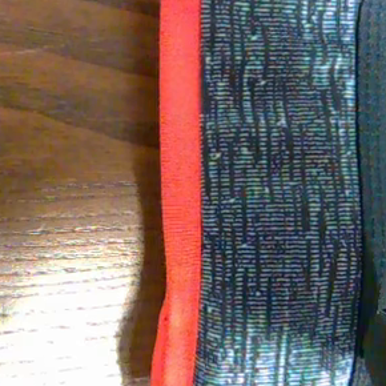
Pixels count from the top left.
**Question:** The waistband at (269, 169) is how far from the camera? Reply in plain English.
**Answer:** Roughly 9.8 centimetres.

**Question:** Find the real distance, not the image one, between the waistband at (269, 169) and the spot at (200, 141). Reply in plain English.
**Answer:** Roughly 1.7 centimetres in a straight line.

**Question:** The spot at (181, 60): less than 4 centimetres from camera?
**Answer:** nope

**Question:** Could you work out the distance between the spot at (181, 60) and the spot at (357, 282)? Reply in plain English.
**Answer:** I'd say 6.5 centimetres.

